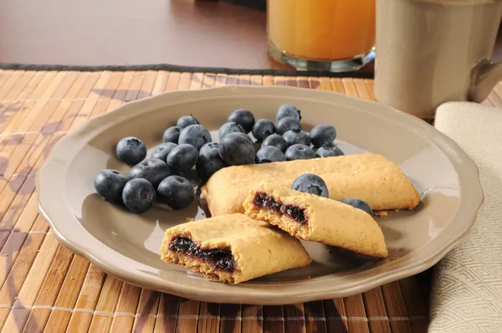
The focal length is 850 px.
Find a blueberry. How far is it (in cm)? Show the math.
Position in the image: (151, 171)
Edge pixels: (129, 171), (171, 171)
Span in pixels = 171 − 129 = 42 px
Real span ≈ 2.2 cm
Distance = focal length × real span ÷ span in pixels = 850 × 2.2 ÷ 42 = 44.5 cm
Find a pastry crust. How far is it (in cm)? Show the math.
Position in the image: (332, 171)
Edge pixels: (202, 189), (409, 181)
Span in pixels = √((409 − 202)² + (189 − 181)²) = 207 px
Real span ≈ 10.2 cm
Distance = focal length × real span ÷ span in pixels = 850 × 10.2 ÷ 207 = 41.9 cm
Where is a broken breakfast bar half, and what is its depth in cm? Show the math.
Position in the image: (233, 248)
Edge pixels: (162, 243), (308, 253)
Span in pixels = √((308 − 162)² + (253 − 243)²) = 146 px
Real span ≈ 6.2 cm
Distance = focal length × real span ÷ span in pixels = 850 × 6.2 ÷ 146 = 36.1 cm
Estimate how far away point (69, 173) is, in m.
0.421
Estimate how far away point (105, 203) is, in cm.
41.7
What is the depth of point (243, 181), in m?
0.419
